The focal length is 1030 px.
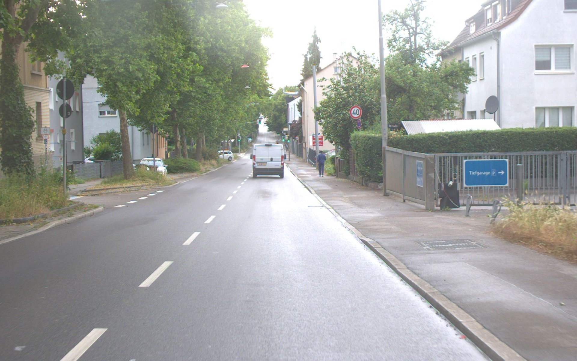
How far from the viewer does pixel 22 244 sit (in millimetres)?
18297

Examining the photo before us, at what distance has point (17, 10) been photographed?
2757 cm

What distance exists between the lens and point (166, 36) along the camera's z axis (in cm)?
4511

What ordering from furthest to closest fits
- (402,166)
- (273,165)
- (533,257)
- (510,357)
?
(273,165) → (402,166) → (533,257) → (510,357)

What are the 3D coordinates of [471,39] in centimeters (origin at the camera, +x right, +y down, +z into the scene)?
(1055, -776, 5882)

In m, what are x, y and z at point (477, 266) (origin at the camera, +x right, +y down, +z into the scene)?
(2.59, 1.20, 13.93)

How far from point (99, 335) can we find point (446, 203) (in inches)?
771

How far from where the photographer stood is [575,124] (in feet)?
158

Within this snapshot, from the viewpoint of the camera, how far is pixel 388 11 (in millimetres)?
41140

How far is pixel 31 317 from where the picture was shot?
32.6ft

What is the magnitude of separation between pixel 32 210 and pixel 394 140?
2071 cm

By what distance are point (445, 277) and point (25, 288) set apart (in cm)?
510

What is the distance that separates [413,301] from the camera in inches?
449

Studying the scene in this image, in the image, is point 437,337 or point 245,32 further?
point 245,32

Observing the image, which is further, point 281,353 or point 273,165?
point 273,165

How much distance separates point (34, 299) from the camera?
11.3 meters

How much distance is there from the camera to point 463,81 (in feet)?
162

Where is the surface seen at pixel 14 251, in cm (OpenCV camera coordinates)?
(-447, 122, 1692)

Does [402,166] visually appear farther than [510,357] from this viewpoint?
Yes

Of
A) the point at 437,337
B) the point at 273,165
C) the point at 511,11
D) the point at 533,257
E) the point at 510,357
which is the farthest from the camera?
the point at 273,165

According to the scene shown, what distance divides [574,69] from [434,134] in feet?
34.2

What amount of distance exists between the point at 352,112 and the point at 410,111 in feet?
19.6

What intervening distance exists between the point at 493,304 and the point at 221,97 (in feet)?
223
